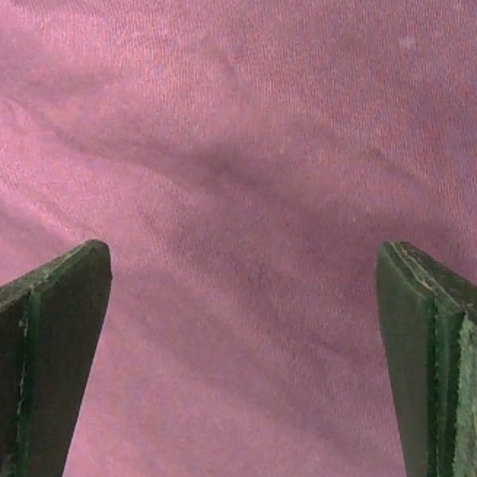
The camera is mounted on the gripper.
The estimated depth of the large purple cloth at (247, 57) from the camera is 17.5 cm.
